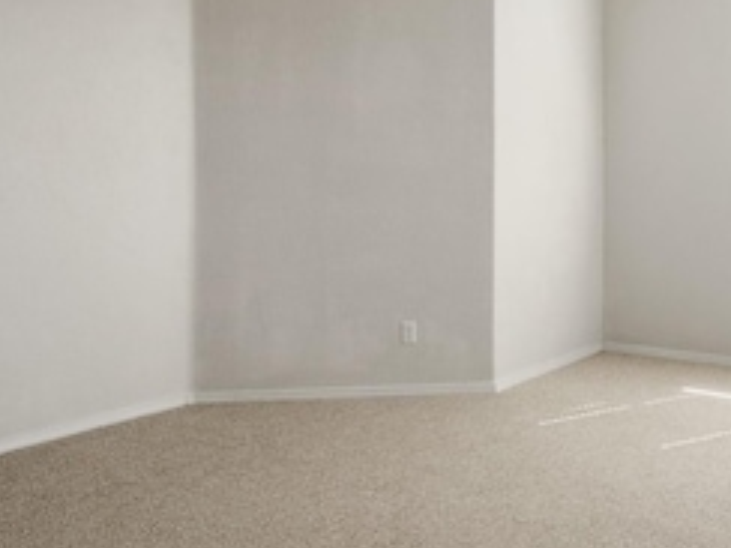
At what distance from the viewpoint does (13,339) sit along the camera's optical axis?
4403 millimetres

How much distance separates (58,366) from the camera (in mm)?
4583

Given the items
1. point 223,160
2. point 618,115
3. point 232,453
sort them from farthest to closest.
point 618,115
point 223,160
point 232,453

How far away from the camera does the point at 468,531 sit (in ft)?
11.2

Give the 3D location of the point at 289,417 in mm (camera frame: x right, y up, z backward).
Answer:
(-355, -661, -4855)

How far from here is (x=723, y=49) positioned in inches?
223

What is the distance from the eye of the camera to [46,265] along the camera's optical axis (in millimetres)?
4491

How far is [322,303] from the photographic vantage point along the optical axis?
5199 millimetres

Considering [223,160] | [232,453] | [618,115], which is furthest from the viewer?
[618,115]

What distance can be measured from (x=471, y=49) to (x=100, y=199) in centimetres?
201

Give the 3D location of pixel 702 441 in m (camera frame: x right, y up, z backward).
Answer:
(1.46, -0.71, -4.38)

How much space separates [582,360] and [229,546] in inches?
127

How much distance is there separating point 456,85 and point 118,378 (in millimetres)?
2214

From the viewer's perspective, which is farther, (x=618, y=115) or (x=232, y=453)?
(x=618, y=115)

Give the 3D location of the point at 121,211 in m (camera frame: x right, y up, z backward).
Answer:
(-1.15, 0.31, -4.78)

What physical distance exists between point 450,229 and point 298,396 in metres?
1.16

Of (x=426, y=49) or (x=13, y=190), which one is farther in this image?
(x=426, y=49)

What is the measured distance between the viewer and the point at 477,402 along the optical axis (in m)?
5.11

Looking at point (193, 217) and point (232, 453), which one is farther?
point (193, 217)

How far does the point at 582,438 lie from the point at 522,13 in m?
2.31

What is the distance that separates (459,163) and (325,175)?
706 mm

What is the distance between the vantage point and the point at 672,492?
3753 millimetres

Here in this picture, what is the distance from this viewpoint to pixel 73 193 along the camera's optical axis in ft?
15.0
